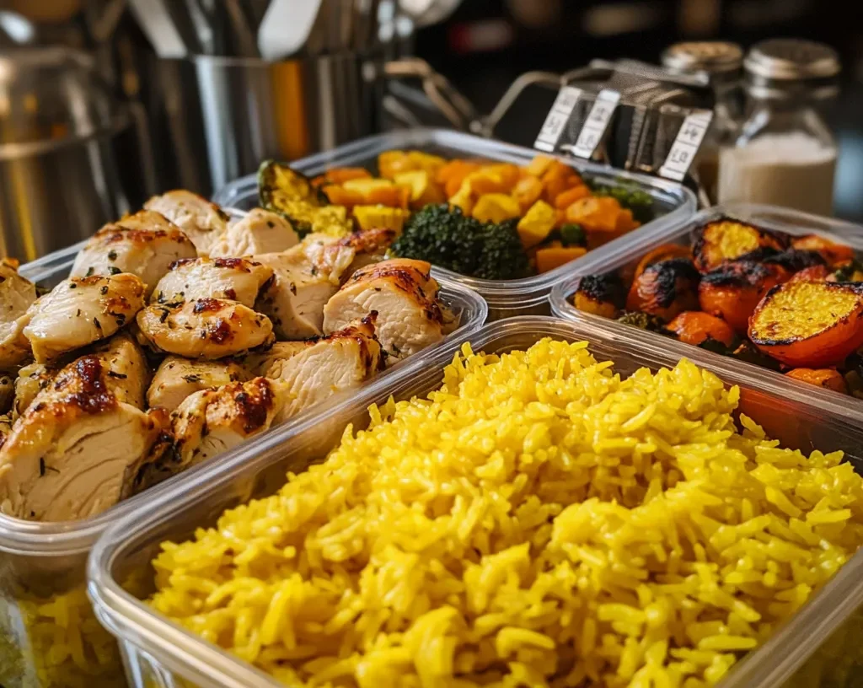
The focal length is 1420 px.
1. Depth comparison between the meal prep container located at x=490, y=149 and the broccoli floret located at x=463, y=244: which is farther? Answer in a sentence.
In terms of distance to the camera, between the meal prep container located at x=490, y=149 and the broccoli floret located at x=463, y=244 the larger belongs to the meal prep container.
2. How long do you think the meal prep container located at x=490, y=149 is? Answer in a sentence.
The physical length of the meal prep container located at x=490, y=149 comes to roughly 19.3cm.
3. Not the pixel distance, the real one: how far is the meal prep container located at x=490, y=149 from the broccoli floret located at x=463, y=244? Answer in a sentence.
The straight-line distance between the meal prep container located at x=490, y=149 and the broccoli floret located at x=463, y=244 is 11.8cm.
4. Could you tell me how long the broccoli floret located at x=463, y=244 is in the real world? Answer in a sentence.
The longest side of the broccoli floret located at x=463, y=244 is approximately 4.7cm.
